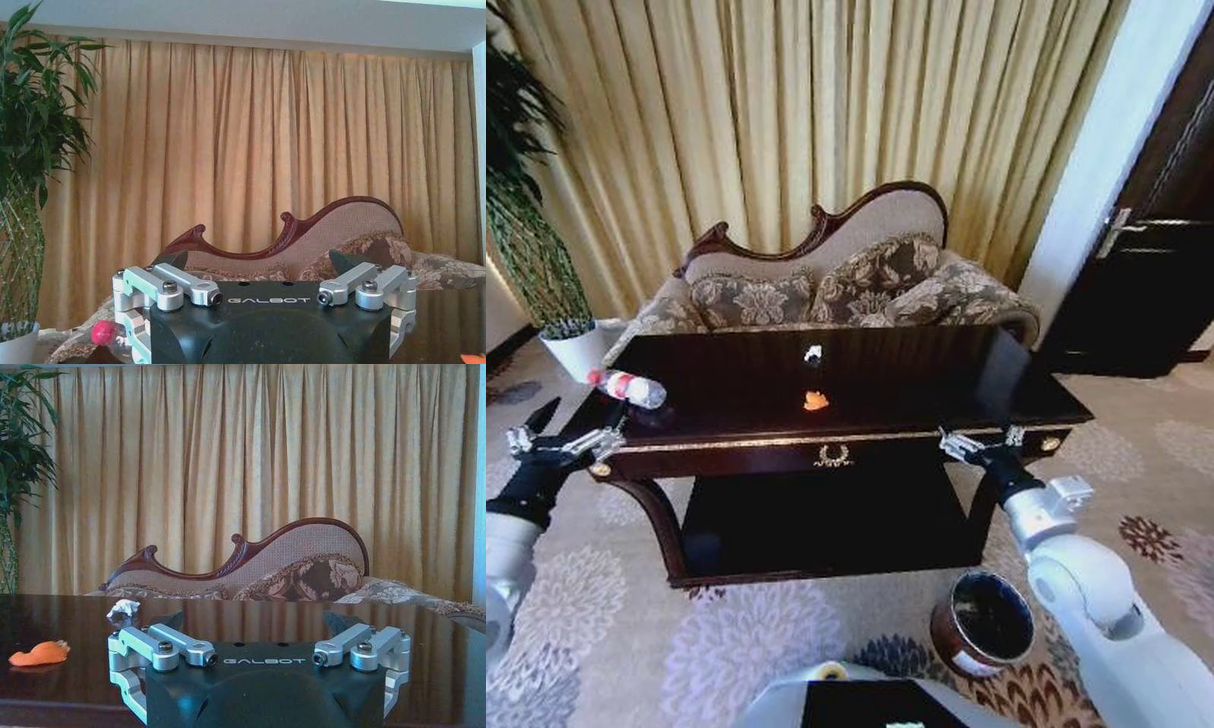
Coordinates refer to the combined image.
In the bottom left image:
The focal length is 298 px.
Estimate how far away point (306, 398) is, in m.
2.37
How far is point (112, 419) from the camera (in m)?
2.44
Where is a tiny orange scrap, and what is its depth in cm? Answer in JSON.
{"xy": [39, 653], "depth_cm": 35.7}
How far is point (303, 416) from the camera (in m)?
2.36
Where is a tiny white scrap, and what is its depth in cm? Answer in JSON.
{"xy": [124, 607], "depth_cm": 55.7}
